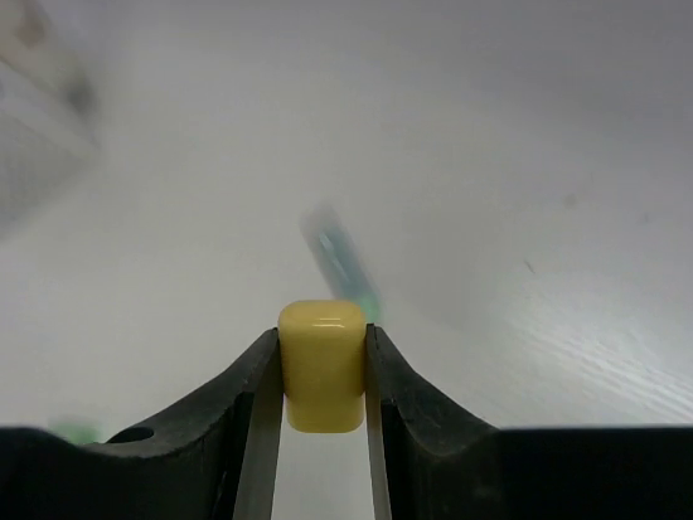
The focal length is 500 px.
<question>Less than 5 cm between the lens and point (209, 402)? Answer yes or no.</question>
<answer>No</answer>
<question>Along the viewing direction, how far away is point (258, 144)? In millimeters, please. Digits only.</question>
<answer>415</answer>
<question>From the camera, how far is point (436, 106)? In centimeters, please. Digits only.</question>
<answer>38.3</answer>
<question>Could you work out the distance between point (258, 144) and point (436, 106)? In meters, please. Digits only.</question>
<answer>0.146</answer>
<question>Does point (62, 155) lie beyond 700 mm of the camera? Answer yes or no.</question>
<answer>No</answer>
